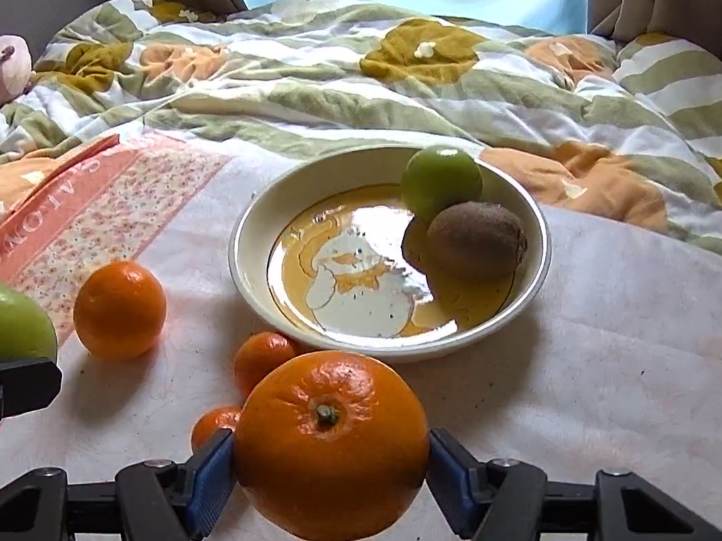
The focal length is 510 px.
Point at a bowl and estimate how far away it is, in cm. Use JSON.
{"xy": [318, 181], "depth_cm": 37.3}
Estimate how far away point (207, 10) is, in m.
1.469
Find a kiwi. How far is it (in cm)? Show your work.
Position in the image: (477, 239)
Edges: (426, 241), (527, 241)
Span in pixels = 527 - 426 = 101 px
True span ≈ 6.1 cm
Depth = focal length × true span / span in pixels = 510 × 6.1 / 101 = 30.8 cm
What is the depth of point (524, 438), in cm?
24.3
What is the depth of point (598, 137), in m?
0.696
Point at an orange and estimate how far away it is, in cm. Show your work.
Position in the image: (329, 439)
Edges: (234, 446), (428, 446)
Span in pixels = 428 - 234 = 194 px
True span ≈ 4.9 cm
Depth = focal length × true span / span in pixels = 510 × 4.9 / 194 = 12.9 cm
